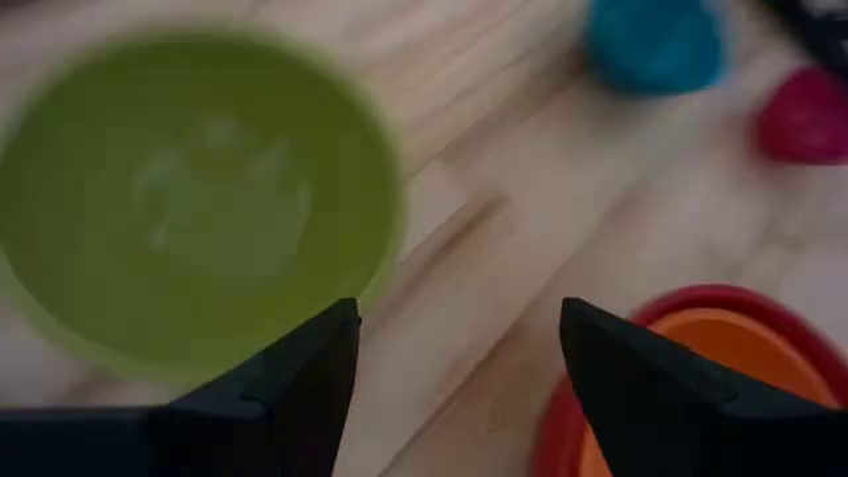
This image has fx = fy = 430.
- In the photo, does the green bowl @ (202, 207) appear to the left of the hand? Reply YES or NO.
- YES
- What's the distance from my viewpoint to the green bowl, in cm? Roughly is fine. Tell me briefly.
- Close to 27 centimeters.
